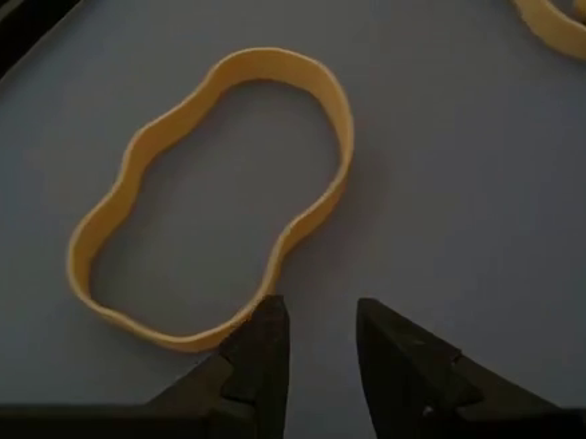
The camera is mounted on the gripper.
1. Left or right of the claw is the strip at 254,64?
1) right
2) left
2
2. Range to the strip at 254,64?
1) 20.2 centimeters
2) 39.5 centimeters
1
